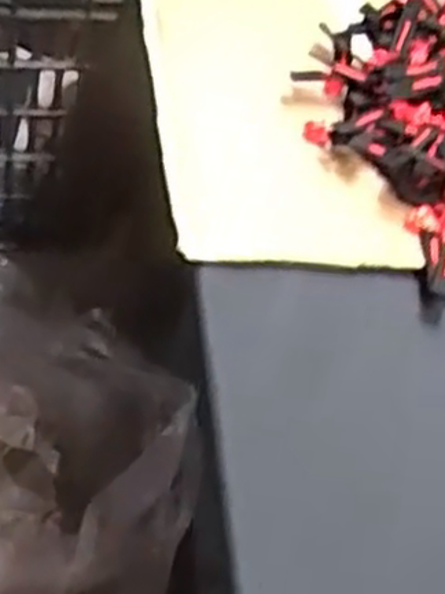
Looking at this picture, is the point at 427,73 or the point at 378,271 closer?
the point at 378,271

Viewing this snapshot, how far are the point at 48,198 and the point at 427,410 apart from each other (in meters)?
0.531

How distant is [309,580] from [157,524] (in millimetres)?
393

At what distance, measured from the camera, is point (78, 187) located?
0.890m

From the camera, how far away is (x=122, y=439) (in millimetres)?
883

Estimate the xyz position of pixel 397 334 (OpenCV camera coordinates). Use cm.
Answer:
(8.7, 1.9, 48.7)

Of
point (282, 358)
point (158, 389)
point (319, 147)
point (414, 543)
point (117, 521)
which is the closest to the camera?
point (414, 543)

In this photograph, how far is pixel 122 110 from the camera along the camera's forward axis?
84.1 cm

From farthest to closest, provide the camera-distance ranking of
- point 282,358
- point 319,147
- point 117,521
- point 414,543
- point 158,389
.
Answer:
point 158,389
point 117,521
point 319,147
point 282,358
point 414,543

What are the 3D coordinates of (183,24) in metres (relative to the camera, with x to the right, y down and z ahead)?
(-0.031, -0.212, 0.745)

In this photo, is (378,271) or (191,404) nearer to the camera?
(378,271)

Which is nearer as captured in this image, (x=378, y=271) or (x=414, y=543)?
(x=414, y=543)

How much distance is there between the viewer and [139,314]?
3.195 feet

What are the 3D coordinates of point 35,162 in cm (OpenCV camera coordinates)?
(-17.0, -12.2, 85.1)

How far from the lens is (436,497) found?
0.424m

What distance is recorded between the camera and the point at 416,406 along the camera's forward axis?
461 mm

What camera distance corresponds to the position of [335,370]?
1.526 feet

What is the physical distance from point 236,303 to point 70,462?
1.541 ft

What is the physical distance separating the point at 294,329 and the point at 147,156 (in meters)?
0.441

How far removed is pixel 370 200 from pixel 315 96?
0.298 feet

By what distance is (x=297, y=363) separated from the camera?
0.463 meters

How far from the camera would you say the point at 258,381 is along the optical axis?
0.452 metres

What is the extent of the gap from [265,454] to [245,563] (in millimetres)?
56
